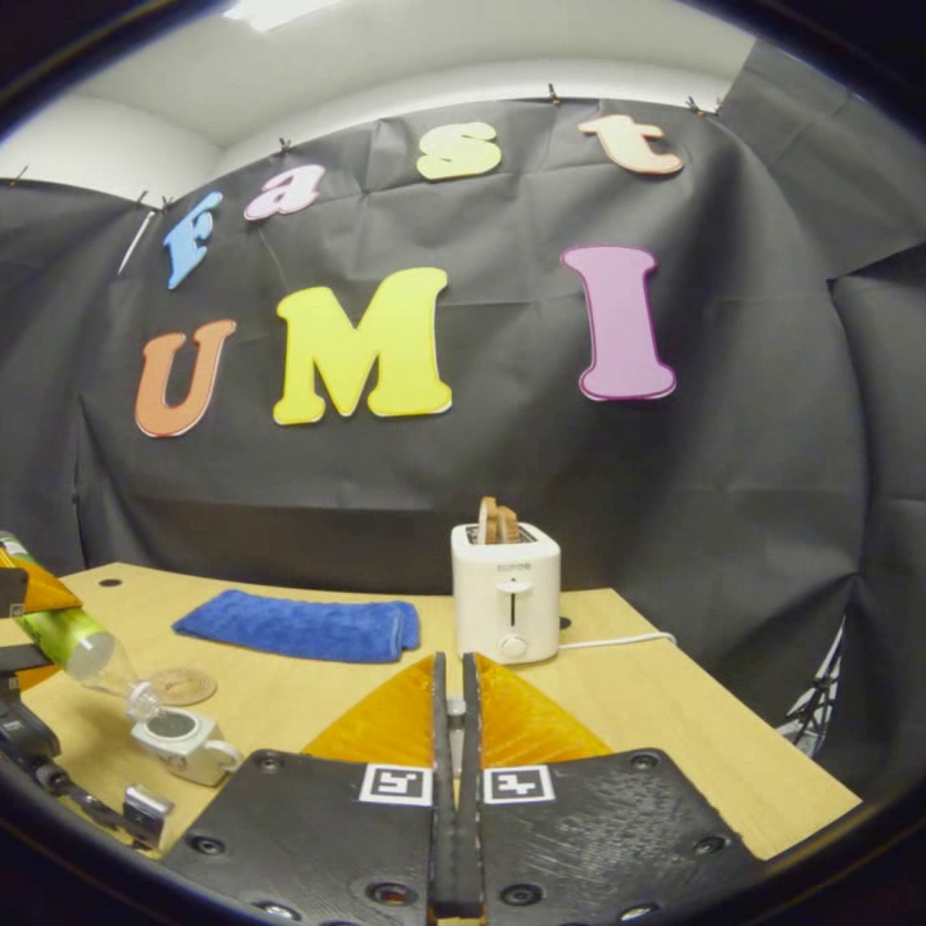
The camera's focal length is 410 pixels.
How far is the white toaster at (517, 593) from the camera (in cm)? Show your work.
Physical span: about 11.2 cm
Edge pixels: (454, 593), (558, 593)
Span in the image = 558 - 454 = 104 px
Depth = focal length * physical span / span in the image = 410 * 11.2 / 104 = 44.2 cm
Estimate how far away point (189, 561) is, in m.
0.724
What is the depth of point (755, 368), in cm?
48.7
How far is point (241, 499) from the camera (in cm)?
69.4
